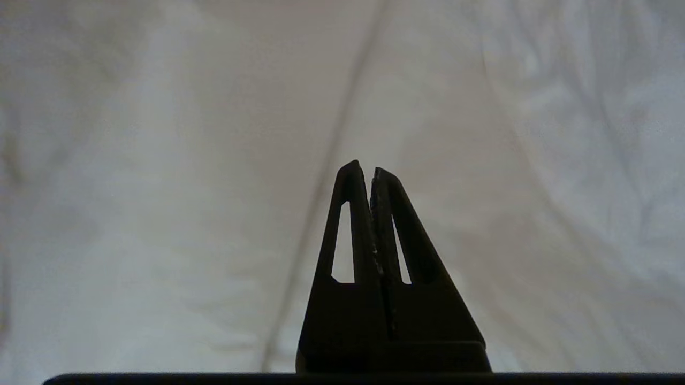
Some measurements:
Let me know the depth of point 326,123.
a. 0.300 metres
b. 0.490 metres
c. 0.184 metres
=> a
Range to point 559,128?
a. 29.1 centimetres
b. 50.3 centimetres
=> a
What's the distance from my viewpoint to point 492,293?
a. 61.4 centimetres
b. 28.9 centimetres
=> b
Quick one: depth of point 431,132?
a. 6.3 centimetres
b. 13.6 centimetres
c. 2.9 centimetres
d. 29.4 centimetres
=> d
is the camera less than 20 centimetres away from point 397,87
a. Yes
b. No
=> b
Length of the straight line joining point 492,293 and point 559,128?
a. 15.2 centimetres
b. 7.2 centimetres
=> a
